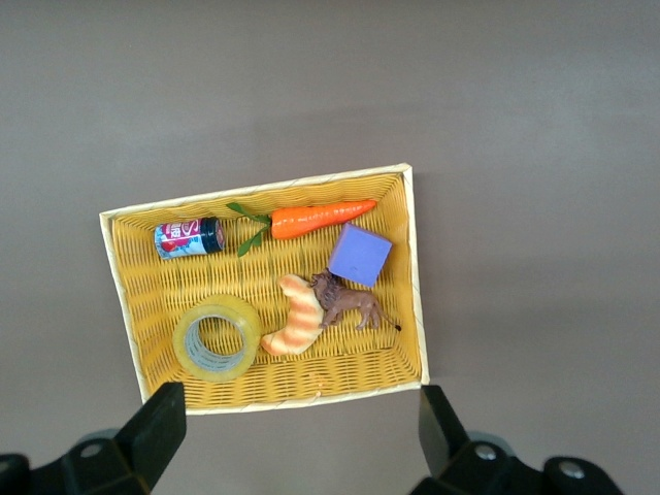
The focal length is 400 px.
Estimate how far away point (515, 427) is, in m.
0.596
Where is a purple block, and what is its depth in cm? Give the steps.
Position in the image: (361, 252)
Edges: (348, 280), (369, 231)
Size in pixels = √((369 - 348)² + (280 - 231)²) = 53 px
True size ≈ 6.7 cm
Depth = focal length · true size / size in pixels = 400 · 6.7 / 53 = 50.6 cm
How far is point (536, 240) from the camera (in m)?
0.556
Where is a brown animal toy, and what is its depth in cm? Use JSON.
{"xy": [335, 298], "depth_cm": 53.4}
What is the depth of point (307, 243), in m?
0.556
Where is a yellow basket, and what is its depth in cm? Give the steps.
Position in the image: (352, 363)
Edges: (124, 318), (418, 275)
Size in pixels = √((418 - 124)² + (318 - 275)²) = 297 px
True size ≈ 38.3 cm
Depth = focal length · true size / size in pixels = 400 · 38.3 / 297 = 51.6 cm
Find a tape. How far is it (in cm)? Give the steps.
Position in the image: (211, 366)
Edges: (203, 378), (230, 295)
Size in pixels = √((230 - 203)² + (378 - 295)²) = 87 px
True size ≈ 11.7 cm
Depth = focal length · true size / size in pixels = 400 · 11.7 / 87 = 53.8 cm
